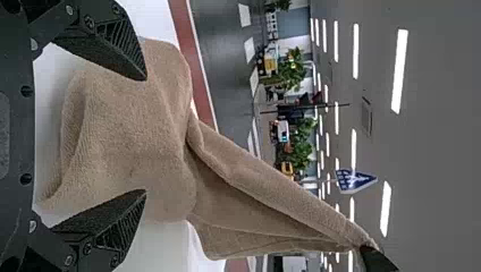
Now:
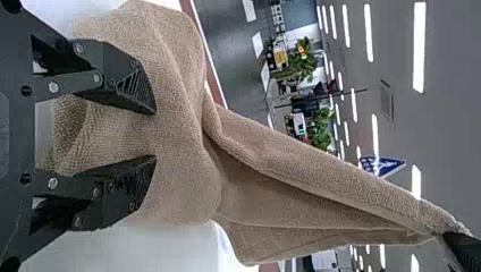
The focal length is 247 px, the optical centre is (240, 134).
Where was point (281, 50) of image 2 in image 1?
[272, 57]
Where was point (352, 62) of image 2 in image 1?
[338, 77]
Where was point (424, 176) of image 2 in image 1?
[396, 192]
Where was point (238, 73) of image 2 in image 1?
[227, 76]
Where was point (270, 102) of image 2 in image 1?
[256, 107]
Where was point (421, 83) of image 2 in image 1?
[398, 105]
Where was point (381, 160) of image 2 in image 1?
[356, 174]
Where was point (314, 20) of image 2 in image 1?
[307, 32]
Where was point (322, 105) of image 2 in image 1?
[307, 115]
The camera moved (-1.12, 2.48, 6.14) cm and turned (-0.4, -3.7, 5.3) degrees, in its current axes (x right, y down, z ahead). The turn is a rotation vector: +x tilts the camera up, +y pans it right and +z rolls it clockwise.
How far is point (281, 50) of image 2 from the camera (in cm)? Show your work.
In image 1: (272, 57)
Lens distortion: small
Without the rotation = (272, 57) rotated by (0.4, 3.7, -5.3) degrees = (281, 51)
Disparity in y = 51 - 50 = 1 px, too small to triangulate
Estimated depth: about 837.9 cm
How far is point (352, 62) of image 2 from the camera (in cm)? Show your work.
In image 1: (338, 77)
Lens distortion: small
Without the rotation = (338, 77) rotated by (0.4, 3.7, -5.3) degrees = (351, 64)
Disparity in y = 64 - 62 = 2 px, too small to triangulate
Estimated depth: about 790.5 cm
